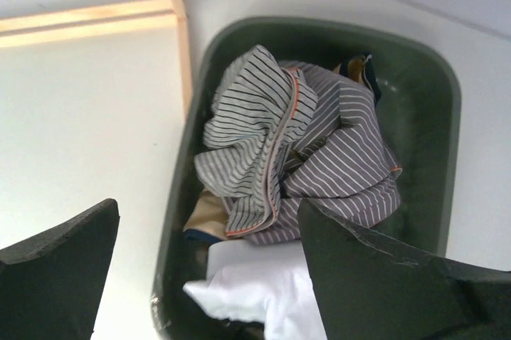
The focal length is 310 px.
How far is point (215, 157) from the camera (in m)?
0.294
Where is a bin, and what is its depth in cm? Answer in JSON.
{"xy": [419, 103], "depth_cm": 32.4}
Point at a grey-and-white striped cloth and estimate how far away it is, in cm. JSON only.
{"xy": [285, 156], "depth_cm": 27.9}
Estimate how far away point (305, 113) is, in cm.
24.7
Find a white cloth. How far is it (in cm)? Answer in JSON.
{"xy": [256, 289], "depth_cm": 23.4}
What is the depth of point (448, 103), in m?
0.286
